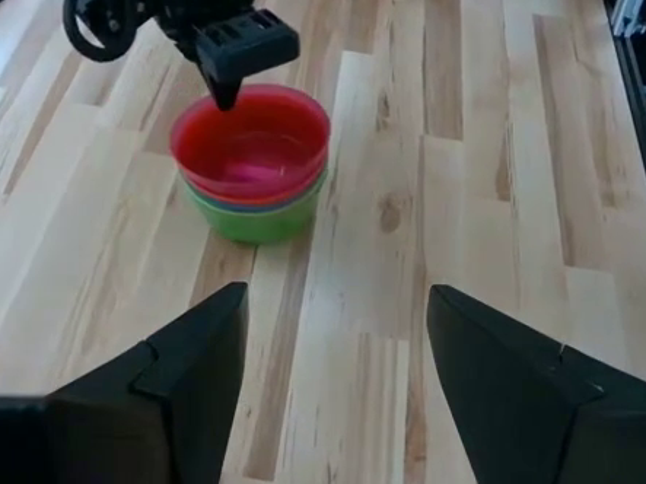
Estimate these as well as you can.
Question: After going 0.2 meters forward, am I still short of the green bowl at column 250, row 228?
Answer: yes

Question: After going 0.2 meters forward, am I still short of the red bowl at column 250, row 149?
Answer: yes

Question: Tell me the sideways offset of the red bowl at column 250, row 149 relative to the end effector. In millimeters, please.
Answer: About 56 millimeters left.

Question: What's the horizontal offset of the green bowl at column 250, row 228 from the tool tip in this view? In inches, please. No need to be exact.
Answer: I'd say 2 inches left.

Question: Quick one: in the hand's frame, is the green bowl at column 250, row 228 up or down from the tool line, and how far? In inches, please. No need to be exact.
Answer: Move 3 inches down.

